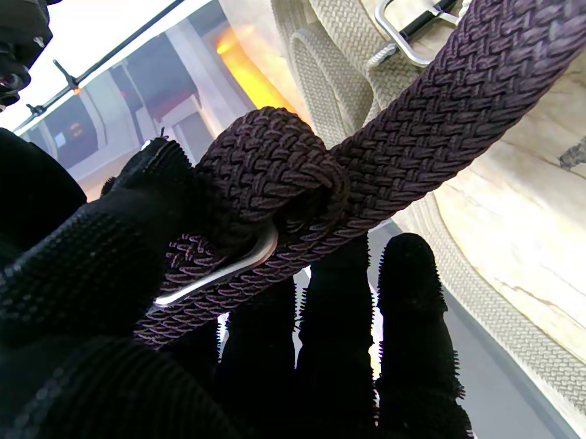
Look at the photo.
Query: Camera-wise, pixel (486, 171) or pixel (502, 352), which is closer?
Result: Pixel (486, 171).
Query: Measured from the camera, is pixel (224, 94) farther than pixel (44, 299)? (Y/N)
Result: Y.
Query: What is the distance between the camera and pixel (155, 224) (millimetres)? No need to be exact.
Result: 68 millimetres.
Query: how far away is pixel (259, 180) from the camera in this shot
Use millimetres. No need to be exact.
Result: 88 millimetres.
